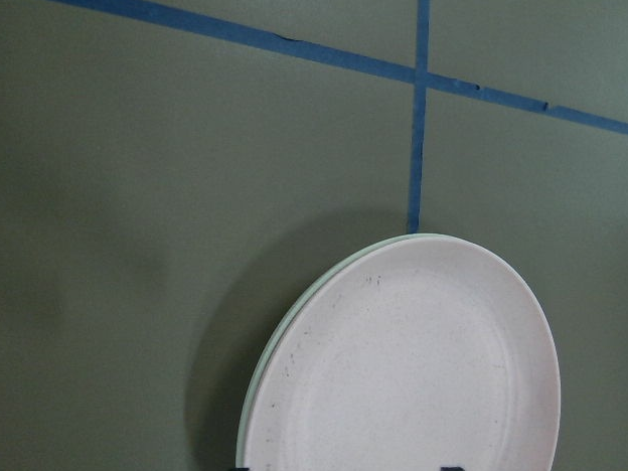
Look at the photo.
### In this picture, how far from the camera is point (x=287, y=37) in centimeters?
25.9 cm

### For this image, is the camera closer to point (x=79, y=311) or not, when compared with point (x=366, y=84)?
yep

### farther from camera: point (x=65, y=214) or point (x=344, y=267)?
point (x=344, y=267)

